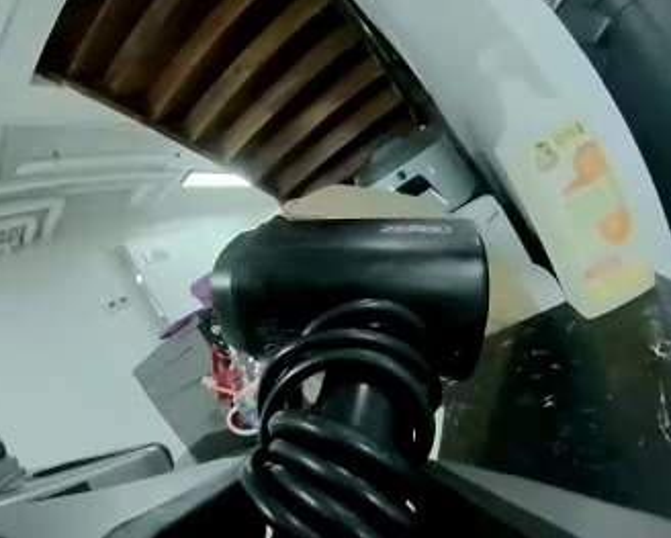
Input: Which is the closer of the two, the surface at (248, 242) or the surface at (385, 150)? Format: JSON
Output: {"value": "surface at (248, 242)"}
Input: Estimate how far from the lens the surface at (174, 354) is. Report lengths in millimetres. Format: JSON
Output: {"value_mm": 871}
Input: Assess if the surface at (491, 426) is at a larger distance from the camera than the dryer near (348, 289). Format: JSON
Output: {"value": true}
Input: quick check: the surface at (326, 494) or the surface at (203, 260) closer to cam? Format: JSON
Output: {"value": "surface at (326, 494)"}
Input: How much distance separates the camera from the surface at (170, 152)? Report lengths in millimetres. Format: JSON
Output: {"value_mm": 2458}
